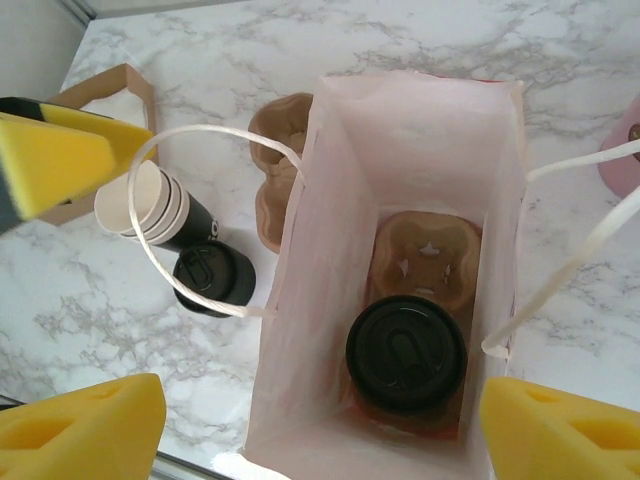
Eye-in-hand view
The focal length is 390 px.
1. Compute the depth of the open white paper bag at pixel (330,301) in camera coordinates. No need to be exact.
304 mm
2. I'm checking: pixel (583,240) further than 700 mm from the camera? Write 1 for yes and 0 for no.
0
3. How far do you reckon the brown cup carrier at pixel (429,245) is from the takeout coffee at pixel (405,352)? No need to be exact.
183 mm
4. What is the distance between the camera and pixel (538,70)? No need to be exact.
477 mm
